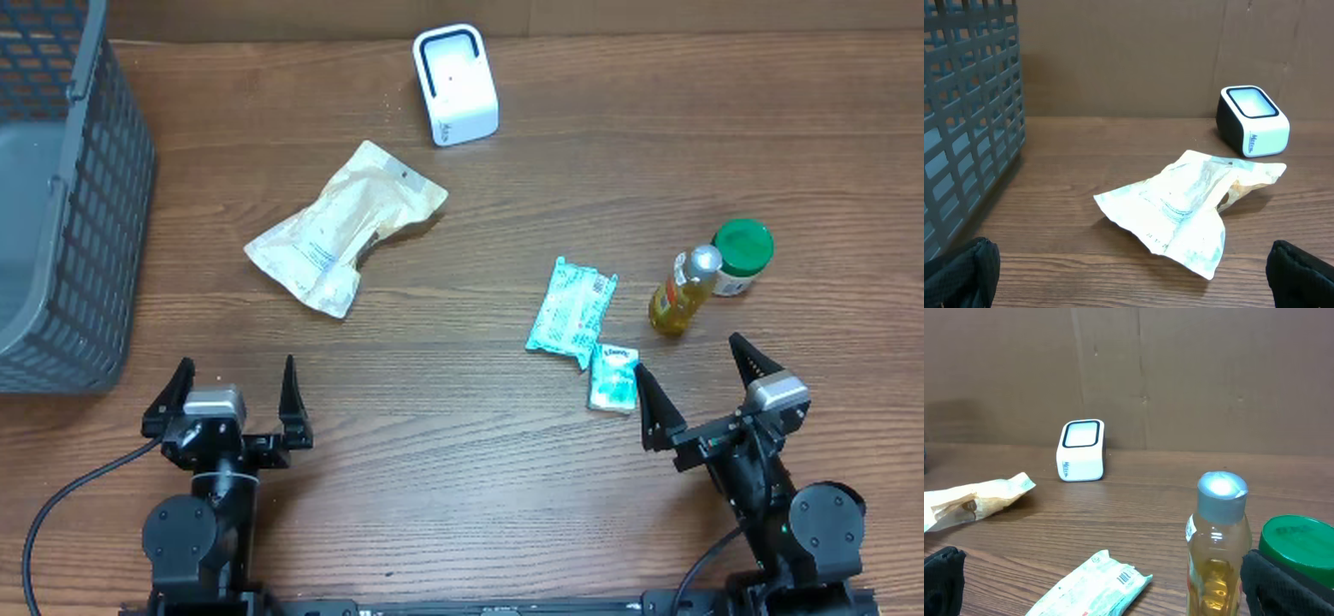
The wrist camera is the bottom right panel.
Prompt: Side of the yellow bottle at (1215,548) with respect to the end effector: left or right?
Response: I'm going with right.

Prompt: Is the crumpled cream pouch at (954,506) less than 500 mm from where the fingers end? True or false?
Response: true

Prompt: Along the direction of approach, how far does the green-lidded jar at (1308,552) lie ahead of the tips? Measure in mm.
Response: 99 mm or so.

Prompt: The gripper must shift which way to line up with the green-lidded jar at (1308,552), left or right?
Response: Right, no doubt.

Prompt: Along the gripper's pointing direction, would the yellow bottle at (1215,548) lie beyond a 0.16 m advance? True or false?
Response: false

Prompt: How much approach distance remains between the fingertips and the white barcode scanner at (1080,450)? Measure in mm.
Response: 415 mm or so.

